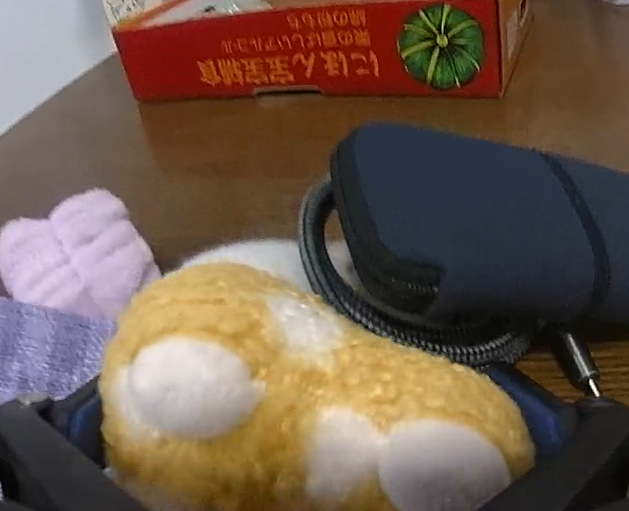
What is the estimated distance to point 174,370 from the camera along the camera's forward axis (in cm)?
9.3

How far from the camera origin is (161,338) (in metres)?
0.097

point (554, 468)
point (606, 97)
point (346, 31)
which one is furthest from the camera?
point (346, 31)

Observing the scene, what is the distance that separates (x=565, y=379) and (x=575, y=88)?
25.4 centimetres

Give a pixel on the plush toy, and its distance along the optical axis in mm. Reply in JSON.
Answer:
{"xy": [307, 410], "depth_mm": 91}

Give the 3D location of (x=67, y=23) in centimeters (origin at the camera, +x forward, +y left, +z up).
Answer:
(83.9, 40.6, 37.7)

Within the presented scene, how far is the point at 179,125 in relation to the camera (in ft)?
1.405

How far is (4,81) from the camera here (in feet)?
3.095

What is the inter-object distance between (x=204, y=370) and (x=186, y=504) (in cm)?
2.3

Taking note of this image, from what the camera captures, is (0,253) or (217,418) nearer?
(217,418)

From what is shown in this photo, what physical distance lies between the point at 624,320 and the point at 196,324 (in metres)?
0.137

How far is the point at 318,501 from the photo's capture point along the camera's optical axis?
0.281ft

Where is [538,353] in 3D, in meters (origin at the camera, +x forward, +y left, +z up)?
(0.183, -0.074, -0.033)

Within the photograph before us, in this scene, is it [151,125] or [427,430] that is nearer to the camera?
[427,430]

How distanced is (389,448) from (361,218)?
7.9cm

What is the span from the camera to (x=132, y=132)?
0.437 meters

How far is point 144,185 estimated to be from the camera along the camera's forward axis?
355 mm

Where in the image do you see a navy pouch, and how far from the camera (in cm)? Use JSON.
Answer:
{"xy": [518, 237], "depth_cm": 15.5}

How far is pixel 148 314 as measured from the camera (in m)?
0.103
